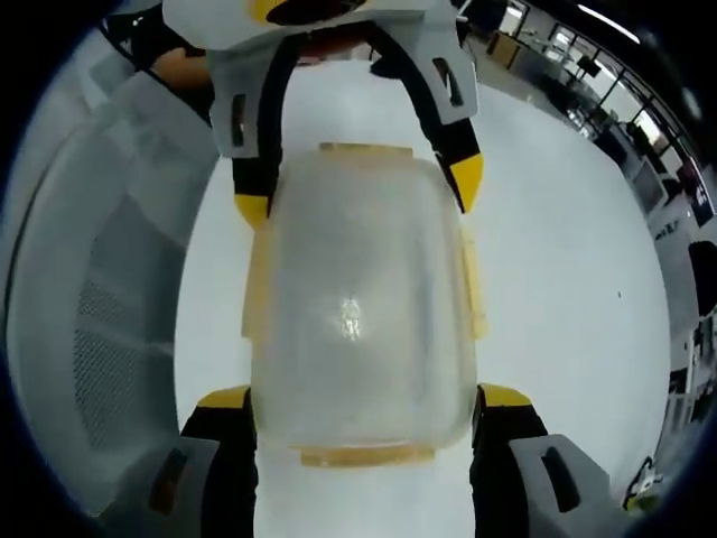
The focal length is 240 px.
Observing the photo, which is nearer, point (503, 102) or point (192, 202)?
point (192, 202)

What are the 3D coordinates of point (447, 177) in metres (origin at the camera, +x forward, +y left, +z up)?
(0.121, -0.048, 0.056)

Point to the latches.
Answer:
(255,294)

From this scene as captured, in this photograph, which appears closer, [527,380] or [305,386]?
[305,386]

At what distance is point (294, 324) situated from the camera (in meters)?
0.127

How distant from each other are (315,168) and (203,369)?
18.1 centimetres

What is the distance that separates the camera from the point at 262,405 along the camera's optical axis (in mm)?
106

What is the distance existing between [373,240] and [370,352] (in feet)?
0.219

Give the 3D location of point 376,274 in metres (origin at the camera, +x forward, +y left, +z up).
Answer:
(0.139, -0.009, 0.001)

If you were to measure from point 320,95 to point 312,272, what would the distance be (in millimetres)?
293

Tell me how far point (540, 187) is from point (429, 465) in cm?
36.2

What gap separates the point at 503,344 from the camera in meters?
0.178

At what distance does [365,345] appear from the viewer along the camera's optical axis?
0.406 ft

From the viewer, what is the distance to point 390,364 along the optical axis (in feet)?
0.393

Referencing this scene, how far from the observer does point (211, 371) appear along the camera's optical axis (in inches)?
5.93

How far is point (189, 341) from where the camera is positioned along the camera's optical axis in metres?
0.156

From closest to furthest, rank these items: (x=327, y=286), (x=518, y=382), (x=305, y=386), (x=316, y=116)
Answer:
(x=305, y=386)
(x=327, y=286)
(x=518, y=382)
(x=316, y=116)

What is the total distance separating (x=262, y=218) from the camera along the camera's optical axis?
0.136 meters

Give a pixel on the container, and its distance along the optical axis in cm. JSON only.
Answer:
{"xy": [359, 313], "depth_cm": 13.1}
